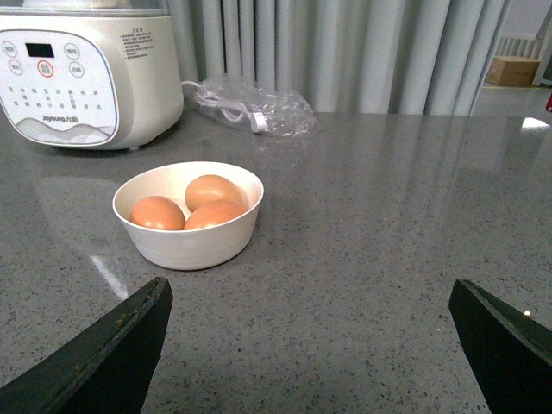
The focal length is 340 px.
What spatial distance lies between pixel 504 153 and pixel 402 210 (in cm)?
26.4

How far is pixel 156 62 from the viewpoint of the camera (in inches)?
17.44

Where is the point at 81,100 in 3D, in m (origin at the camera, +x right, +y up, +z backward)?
(-0.230, 0.130, -0.400)

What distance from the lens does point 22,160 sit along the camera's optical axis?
438 mm

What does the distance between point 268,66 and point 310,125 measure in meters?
0.174

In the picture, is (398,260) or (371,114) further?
(371,114)

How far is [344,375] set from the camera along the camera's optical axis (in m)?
0.192

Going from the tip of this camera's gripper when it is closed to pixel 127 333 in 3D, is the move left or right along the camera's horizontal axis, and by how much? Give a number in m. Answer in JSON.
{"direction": "left", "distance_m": 0.041}

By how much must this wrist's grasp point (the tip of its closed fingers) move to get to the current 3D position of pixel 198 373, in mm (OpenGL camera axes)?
(-52, -69, -92)

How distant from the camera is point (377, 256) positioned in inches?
11.22

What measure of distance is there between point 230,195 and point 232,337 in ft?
0.407

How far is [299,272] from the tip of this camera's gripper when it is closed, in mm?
167

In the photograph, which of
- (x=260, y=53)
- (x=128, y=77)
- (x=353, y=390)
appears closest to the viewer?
(x=353, y=390)

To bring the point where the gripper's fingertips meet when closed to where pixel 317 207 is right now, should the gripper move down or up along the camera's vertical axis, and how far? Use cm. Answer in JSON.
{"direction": "up", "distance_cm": 2.6}

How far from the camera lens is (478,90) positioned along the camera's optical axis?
0.660 meters

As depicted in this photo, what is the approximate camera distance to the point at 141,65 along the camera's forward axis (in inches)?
16.42

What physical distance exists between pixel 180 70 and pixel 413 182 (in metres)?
0.472

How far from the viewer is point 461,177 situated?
16.72 inches

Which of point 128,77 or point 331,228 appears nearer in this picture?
point 331,228

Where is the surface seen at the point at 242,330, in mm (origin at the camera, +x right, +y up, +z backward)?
(-21, -76, -217)

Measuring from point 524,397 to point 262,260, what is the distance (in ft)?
0.698

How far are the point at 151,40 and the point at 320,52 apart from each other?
0.328m

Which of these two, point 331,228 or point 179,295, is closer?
point 179,295

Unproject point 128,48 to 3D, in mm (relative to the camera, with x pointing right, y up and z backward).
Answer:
(-174, 191, -399)

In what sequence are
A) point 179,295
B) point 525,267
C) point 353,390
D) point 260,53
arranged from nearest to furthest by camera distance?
1. point 353,390
2. point 179,295
3. point 525,267
4. point 260,53

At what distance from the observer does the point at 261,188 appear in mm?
282

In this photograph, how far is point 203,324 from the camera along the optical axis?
220 millimetres
